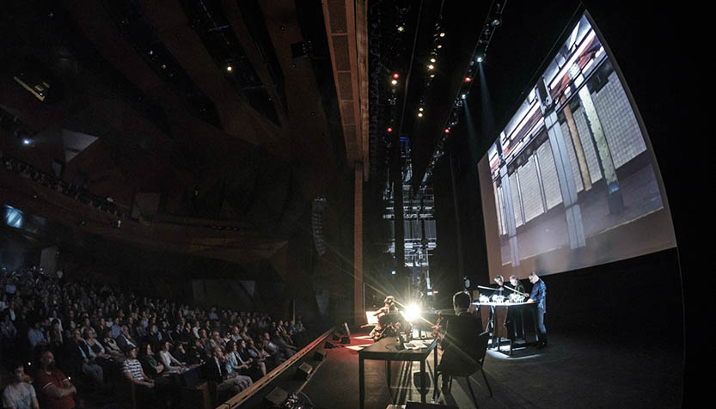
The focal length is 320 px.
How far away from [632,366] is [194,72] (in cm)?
867

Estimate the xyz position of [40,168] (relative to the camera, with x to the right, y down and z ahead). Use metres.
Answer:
(-8.20, -0.92, 8.35)

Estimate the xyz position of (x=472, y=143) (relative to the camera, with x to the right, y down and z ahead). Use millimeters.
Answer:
(3041, -1612, 8594)

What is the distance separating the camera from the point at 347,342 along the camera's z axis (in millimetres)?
7539

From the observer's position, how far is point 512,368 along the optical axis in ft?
14.8

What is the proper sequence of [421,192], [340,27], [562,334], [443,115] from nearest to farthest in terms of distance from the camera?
1. [340,27]
2. [562,334]
3. [443,115]
4. [421,192]

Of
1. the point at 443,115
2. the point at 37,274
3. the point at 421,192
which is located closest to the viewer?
the point at 443,115

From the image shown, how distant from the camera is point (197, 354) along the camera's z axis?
5.58 m

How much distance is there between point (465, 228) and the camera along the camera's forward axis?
32.9 feet

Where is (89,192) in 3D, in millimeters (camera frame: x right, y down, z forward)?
(-8067, -375, 9719)

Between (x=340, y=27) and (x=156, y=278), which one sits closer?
(x=340, y=27)

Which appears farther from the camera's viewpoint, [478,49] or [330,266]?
[330,266]

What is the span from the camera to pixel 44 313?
6.11m

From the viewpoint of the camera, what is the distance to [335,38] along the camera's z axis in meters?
4.56

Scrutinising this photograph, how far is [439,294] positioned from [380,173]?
203 inches

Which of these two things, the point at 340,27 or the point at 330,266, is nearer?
the point at 340,27

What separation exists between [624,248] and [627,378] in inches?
54.2

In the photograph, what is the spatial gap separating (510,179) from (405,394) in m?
4.65

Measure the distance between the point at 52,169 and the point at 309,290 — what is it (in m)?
7.94

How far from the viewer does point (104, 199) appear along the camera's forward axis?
997cm

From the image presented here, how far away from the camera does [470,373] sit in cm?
324

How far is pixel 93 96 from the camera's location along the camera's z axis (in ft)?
26.1

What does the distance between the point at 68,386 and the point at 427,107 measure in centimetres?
788
